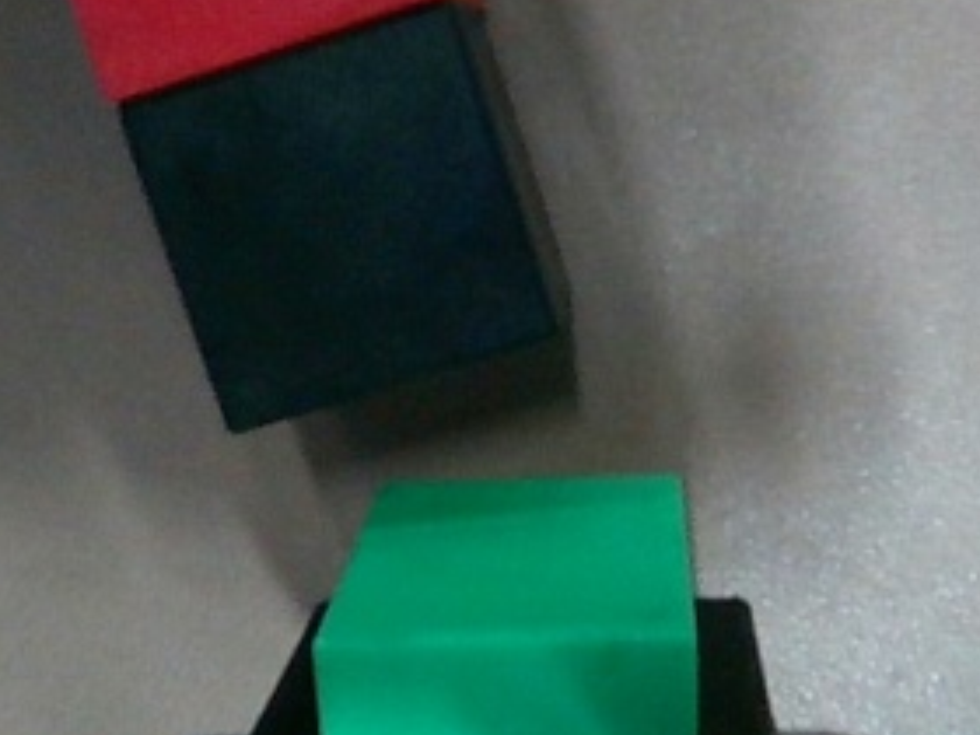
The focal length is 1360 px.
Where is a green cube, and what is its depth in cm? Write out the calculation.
Pixel: (509, 642)
Endpoints: (325, 730), (696, 718)
Size in the image = sqrt((696 - 325)^2 + (730 - 718)^2) = 371 px
Real size ≈ 3.3 cm
Depth = focal length * real size / size in the image = 1360 * 3.3 / 371 = 12.1 cm
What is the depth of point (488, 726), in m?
0.118
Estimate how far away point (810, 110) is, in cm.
16.7
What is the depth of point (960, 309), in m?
0.170
